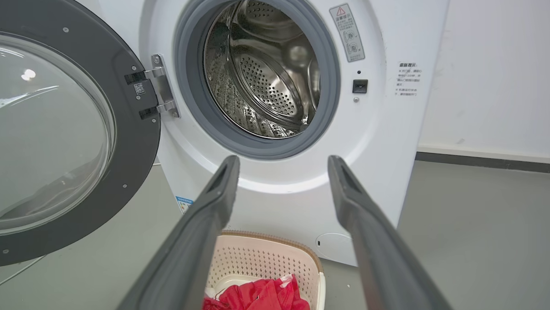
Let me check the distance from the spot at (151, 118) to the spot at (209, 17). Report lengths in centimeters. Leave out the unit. 24.1
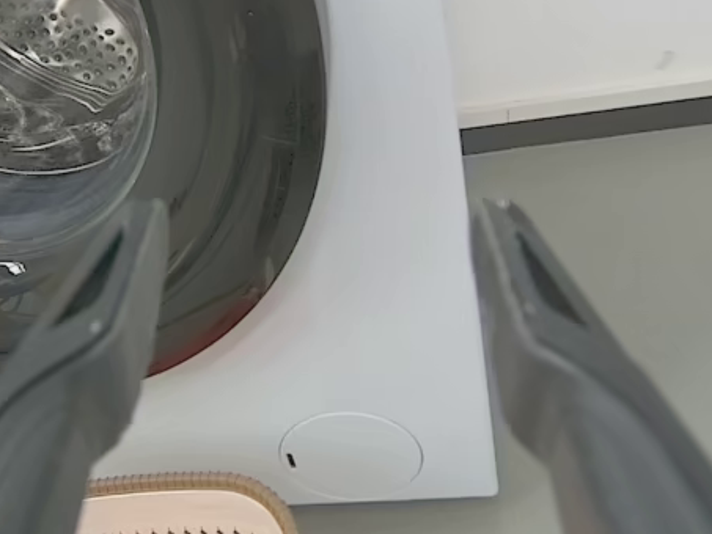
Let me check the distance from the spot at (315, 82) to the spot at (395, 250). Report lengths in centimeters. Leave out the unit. 16.4
